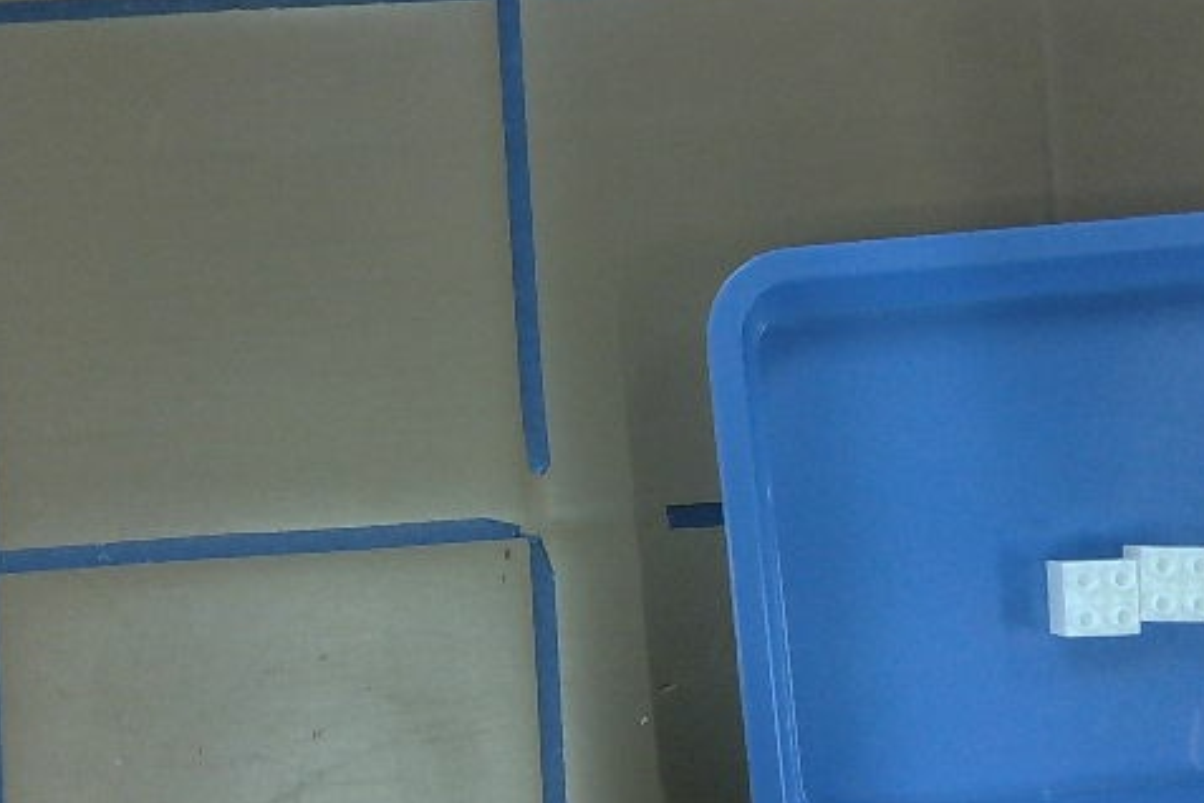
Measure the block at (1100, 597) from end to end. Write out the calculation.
True span ≈ 3.7 cm
Endpoints: (1048, 597), (1139, 597)
Apparent span = 1139 - 1048 = 91 px
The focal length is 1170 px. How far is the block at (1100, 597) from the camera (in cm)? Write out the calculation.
Distance = focal length · true span / apparent span = 1170 · 3.7 / 91 = 47.6 cm
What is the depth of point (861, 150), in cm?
52.0
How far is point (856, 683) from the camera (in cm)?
50.9
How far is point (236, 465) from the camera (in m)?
0.51
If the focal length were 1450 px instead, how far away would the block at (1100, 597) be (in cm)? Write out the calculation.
Distance = focal length · true span / apparent span = 1450 · 3.7 / 91 = 59.0 cm
